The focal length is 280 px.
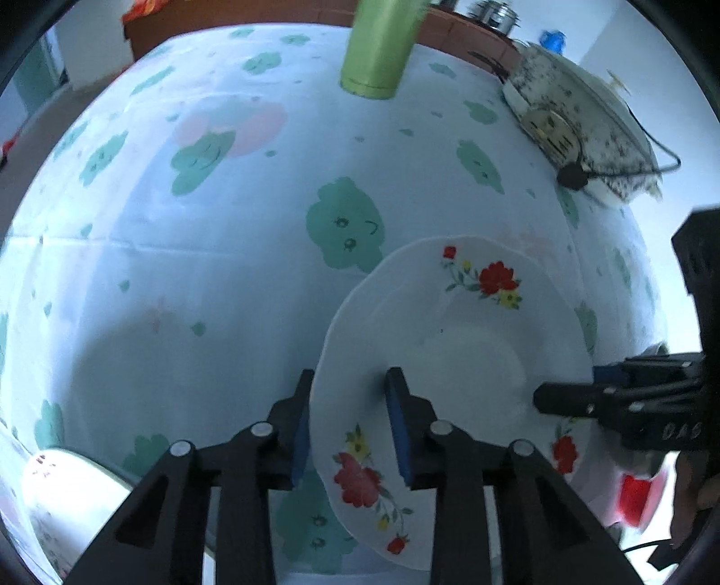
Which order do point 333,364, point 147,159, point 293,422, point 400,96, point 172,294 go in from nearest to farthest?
point 293,422, point 333,364, point 172,294, point 147,159, point 400,96

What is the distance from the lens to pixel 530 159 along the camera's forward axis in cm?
23.0

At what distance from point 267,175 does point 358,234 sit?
0.072 m

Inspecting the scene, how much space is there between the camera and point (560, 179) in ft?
0.695

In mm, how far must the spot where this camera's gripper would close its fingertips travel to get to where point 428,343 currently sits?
44

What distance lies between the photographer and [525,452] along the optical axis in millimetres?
61

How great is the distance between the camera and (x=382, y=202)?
6.51 inches

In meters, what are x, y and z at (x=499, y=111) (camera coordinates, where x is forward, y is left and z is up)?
(0.258, -0.196, 0.262)

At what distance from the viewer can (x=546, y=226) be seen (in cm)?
19.7

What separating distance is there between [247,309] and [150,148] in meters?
0.171

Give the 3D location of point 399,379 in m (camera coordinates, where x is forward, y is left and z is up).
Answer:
(0.108, -0.019, -0.029)

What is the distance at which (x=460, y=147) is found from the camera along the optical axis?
203 mm

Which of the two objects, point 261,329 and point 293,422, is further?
point 261,329

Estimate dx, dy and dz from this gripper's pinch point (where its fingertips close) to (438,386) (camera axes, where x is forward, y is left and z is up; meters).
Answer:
(0.005, -0.045, -0.006)

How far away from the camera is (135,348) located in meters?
0.113

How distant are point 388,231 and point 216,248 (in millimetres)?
100

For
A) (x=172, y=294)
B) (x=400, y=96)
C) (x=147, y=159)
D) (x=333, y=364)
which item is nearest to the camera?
(x=333, y=364)

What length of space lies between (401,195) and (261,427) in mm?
157

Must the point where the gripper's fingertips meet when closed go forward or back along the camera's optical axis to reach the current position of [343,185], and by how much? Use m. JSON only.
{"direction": "forward", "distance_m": 0.034}

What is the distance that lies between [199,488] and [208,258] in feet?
0.380

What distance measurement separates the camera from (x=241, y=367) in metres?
0.123

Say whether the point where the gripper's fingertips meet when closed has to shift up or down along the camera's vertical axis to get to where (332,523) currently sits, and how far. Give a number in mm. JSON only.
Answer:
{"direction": "down", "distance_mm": 74}

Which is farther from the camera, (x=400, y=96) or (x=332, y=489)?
(x=400, y=96)

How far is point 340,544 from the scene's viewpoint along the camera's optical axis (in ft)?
0.340

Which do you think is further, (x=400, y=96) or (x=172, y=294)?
(x=400, y=96)

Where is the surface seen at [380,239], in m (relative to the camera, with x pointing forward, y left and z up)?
(0.157, -0.017, 0.040)

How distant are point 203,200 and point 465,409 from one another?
198 millimetres
